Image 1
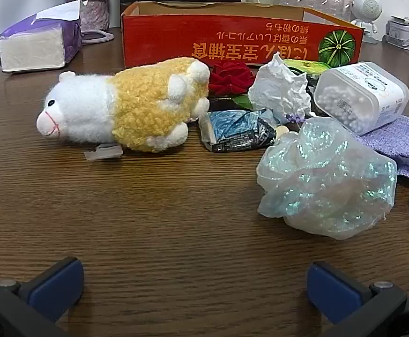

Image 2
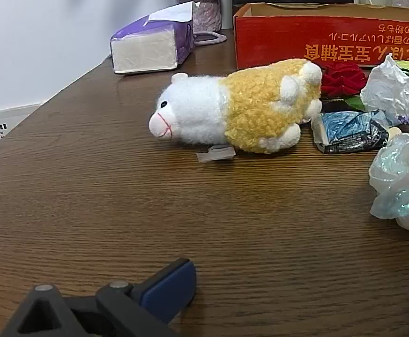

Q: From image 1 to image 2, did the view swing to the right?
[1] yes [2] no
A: [2]
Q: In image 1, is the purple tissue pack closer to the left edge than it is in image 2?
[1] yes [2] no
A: [1]
